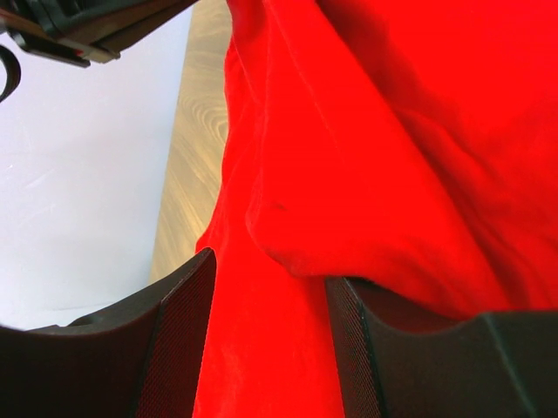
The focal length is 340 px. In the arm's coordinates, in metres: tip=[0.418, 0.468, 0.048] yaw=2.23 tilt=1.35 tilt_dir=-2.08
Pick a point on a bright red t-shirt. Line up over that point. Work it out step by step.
Bright red t-shirt: pixel (392, 150)
Spot straight below the gripper: (267, 256)
Gap right in the picture ≈ 0.063 m
Gap up in the picture ≈ 0.027 m
Picture right, in the arm's axes = (cos(yaw), sin(yaw)) = (cos(2.23), sin(2.23)) = (-0.612, 0.790)
Picture up, in the arm's axes = (-sin(yaw), cos(yaw)) = (-0.790, -0.612)
Move = gap right × picture right + gap up × picture up = 0.063 × (-0.612, 0.790) + 0.027 × (-0.790, -0.612) = (-0.060, 0.033) m
Target = tip + move = (0.418, 0.468) + (-0.060, 0.033) = (0.358, 0.501) m
Length of the move = √((-0.060)² + 0.033²) = 0.068 m
Lined up before the move (within 0.02 m)? 0.068 ≥ 0.02, so no
